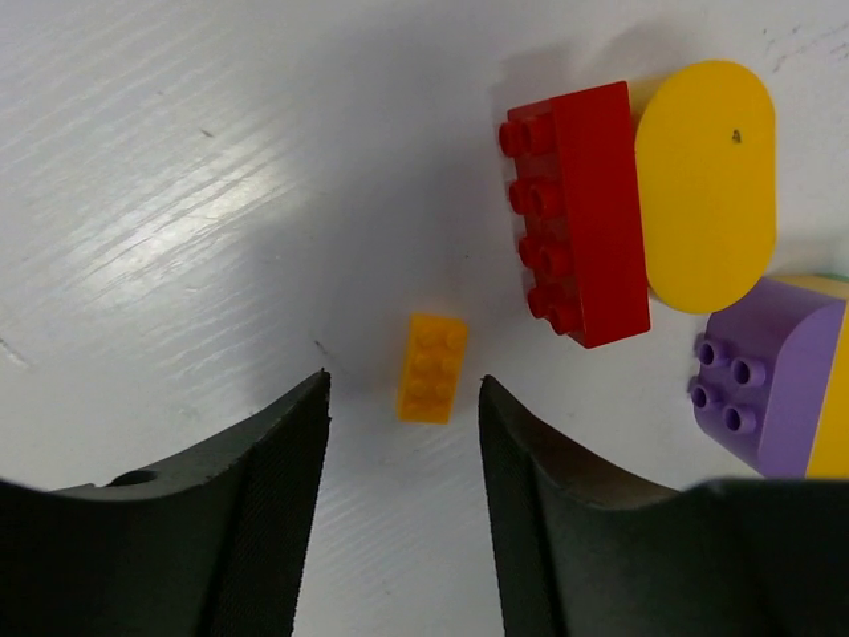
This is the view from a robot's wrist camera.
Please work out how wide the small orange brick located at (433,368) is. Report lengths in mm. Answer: I'd estimate 18 mm.
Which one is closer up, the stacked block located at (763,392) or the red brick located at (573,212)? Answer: The nearer one is the red brick.
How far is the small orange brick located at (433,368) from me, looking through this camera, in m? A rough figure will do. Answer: 0.16 m from the camera.
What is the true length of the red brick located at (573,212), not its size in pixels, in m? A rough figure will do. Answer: About 0.06 m.
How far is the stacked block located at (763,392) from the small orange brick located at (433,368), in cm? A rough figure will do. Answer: Just about 10 cm.
